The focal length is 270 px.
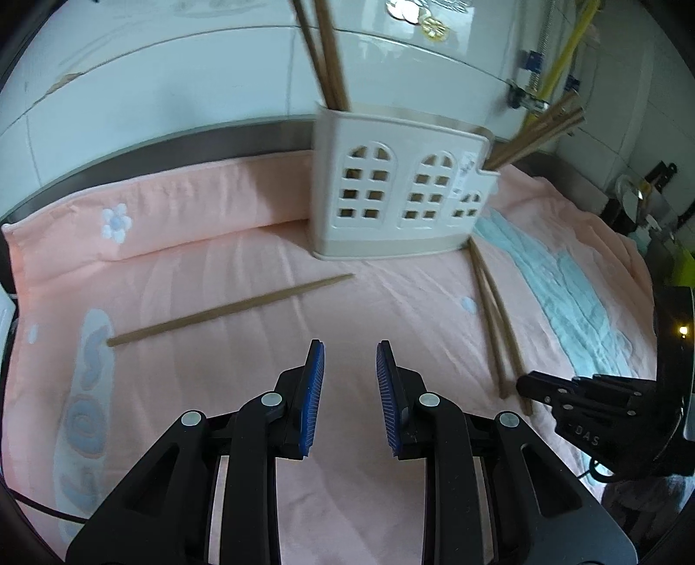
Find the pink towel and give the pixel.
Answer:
(260, 269)

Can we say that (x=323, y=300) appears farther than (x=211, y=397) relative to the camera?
Yes

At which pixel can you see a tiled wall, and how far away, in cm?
(173, 87), 16.7 cm

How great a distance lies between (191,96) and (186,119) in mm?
26

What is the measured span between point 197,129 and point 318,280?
20.6 cm

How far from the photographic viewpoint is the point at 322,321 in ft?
0.690

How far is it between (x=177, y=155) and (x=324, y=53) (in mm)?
180

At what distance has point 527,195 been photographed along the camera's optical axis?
431 millimetres

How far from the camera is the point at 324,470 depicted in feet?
0.433

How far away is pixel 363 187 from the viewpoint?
0.697 feet

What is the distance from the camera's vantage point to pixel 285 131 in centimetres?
24.2

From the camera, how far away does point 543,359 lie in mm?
205

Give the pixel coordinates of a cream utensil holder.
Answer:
(399, 191)

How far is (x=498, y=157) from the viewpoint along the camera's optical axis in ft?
0.737

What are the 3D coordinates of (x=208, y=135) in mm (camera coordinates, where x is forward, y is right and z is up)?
(212, -141, 145)

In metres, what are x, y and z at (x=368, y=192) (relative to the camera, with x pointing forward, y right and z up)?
(0.217, 0.015, 0.075)

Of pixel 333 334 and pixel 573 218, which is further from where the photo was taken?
pixel 573 218

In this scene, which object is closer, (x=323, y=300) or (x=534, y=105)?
(x=323, y=300)

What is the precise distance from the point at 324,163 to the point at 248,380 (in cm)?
17.2

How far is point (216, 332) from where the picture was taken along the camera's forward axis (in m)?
0.188
